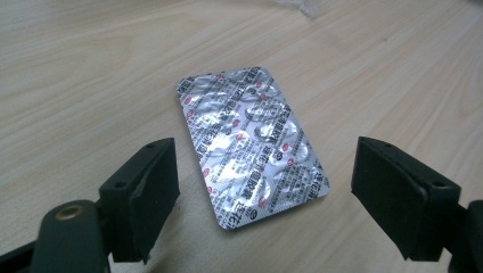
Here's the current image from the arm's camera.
Query: Quick one: depth of the labelled packet near x=263, y=173 (metres)? Roughly is fine.
Result: Its depth is about 0.11 m.
Query: Ignore everything else; how wide is the labelled packet near x=263, y=173 (metres)? Roughly is fine.
Result: 0.06 m, roughly.
